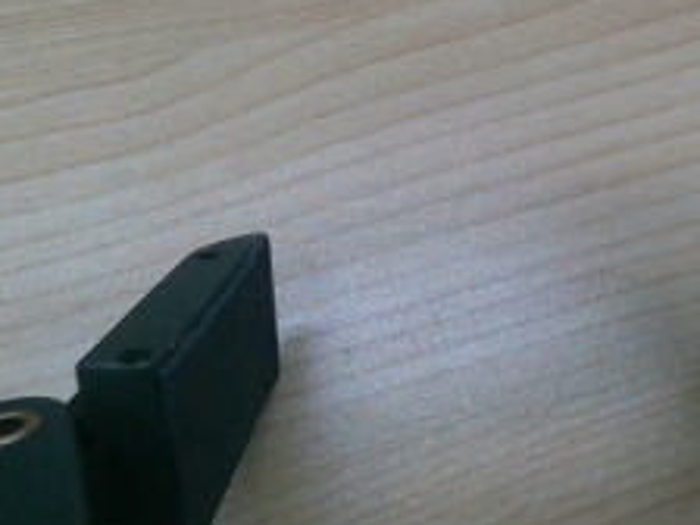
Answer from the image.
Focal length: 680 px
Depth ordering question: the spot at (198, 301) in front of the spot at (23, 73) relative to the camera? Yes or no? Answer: yes
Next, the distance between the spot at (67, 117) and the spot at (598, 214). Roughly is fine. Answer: Estimated: 4 inches.
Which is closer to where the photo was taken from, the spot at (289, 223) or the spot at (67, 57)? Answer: Going with the spot at (289, 223).
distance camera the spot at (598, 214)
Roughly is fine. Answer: The spot at (598, 214) sits about 4 inches away.
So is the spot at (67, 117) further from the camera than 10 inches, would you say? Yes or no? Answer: no
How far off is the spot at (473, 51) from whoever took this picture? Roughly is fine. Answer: The depth is 5 inches.
